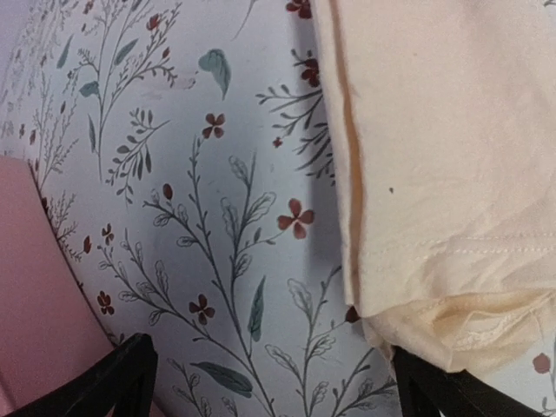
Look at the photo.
less depth (the point at column 189, row 168 vs the point at column 64, row 148) - The point at column 189, row 168.
less depth (the point at column 133, row 301 vs the point at column 77, row 21) - The point at column 133, row 301.
less depth (the point at column 201, row 330 vs the point at column 82, row 301) - The point at column 201, row 330.
the point at column 201, row 330 to the point at column 133, row 301 straight line - 4.9cm.
